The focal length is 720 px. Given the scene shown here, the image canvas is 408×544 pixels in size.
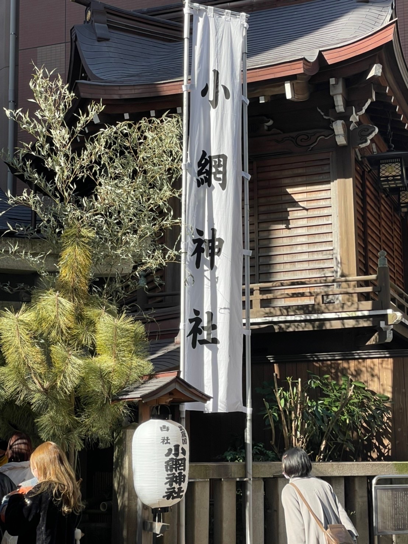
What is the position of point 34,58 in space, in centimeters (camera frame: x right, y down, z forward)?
(-387, -489, 1639)

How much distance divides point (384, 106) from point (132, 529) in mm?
7333

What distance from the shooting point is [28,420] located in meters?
6.79

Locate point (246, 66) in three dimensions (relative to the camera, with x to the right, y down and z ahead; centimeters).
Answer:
(56, -267, 929)

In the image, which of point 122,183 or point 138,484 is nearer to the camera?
point 138,484

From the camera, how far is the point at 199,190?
7.77 m

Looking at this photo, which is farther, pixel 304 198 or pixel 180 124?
pixel 304 198

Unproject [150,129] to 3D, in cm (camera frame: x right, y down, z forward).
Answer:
(-71, -189, 944)

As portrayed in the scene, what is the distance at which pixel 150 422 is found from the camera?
6.05m

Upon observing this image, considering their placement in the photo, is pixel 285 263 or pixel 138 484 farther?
pixel 285 263

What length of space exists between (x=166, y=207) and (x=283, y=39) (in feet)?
13.5

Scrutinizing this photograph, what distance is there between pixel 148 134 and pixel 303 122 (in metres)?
3.20

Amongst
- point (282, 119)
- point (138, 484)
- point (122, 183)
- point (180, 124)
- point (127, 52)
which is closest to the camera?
point (138, 484)

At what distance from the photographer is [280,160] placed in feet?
34.2

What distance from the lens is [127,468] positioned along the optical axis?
6457 millimetres

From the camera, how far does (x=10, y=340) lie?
612 cm

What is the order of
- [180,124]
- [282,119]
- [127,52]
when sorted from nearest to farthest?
[180,124] < [282,119] < [127,52]

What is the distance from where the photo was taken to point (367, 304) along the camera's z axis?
9.12 metres

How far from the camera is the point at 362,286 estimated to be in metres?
9.98

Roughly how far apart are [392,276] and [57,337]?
287 inches

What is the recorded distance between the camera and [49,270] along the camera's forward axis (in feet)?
27.7

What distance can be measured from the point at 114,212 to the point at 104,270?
0.68m

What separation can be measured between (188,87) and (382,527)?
196 inches
